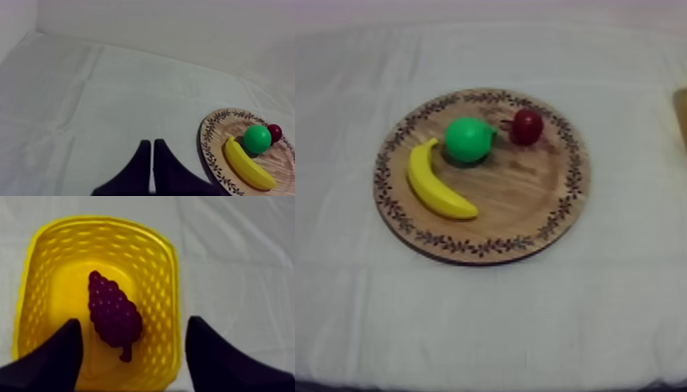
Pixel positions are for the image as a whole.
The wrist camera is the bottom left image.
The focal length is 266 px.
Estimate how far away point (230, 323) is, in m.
0.426
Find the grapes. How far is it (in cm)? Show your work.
Location: (112, 314)
Endpoints: (95, 329), (130, 300)
Size in the image = sqrt((130 - 95)**2 + (329 - 300)**2) = 45 px
Actual size ~ 6.3 cm
Depth = focal length * actual size / size in the image = 266 * 6.3 / 45 = 37.2 cm
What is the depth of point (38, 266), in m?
0.302
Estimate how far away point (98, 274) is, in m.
0.386
